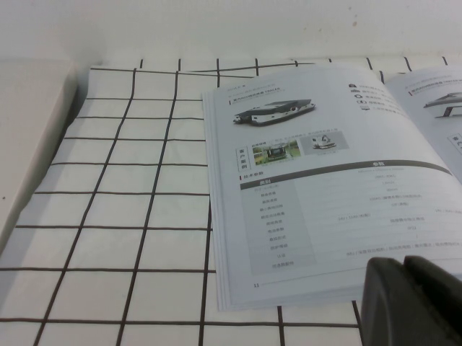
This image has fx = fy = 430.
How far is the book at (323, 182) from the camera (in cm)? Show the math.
Actual span ≈ 20.9 cm
Edges: (210, 191), (451, 173)
Span in pixels = √((451 − 210)² + (191 − 173)²) = 242 px
Distance from the camera = focal length × actual span / span in pixels = 430 × 20.9 / 242 = 37.1 cm
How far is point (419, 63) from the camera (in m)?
0.57
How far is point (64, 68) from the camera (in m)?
0.55
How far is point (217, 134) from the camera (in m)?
0.46
